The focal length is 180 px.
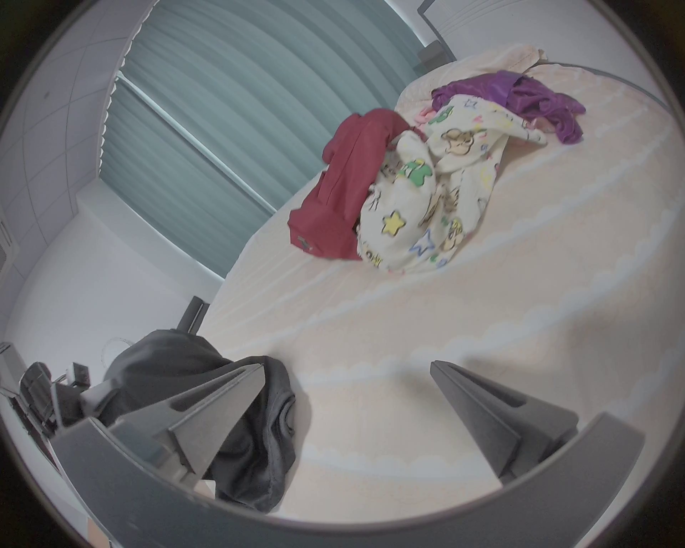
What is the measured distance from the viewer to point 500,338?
0.312 ft

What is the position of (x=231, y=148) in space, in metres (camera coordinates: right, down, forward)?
(-0.917, -1.049, 1.212)

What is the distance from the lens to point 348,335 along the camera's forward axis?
0.189 meters

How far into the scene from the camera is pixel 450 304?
0.440 ft

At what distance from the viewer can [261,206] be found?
5.343 ft

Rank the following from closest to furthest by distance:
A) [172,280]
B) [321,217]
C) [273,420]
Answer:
1. [273,420]
2. [321,217]
3. [172,280]

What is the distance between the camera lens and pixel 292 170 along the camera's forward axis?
1381 mm

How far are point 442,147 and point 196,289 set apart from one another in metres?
2.885

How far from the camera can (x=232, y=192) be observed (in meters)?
1.506

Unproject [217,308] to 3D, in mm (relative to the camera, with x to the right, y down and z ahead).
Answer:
(-637, 175, 834)

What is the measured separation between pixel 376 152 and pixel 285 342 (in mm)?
291

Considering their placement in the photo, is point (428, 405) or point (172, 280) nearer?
point (428, 405)

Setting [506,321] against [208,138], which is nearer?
[506,321]

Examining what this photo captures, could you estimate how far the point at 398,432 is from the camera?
0.339 ft

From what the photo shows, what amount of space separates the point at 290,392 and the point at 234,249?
2.281m

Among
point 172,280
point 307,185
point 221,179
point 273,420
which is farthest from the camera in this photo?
point 172,280

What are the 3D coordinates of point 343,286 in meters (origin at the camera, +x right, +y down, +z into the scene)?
(0.002, 0.016, 0.241)

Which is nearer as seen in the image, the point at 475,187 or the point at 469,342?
the point at 469,342

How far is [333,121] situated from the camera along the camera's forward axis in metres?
1.096

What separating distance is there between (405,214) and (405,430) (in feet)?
0.551

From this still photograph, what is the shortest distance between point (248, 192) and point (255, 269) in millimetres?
1234

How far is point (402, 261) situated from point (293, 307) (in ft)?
0.667

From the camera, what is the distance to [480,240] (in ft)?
0.467
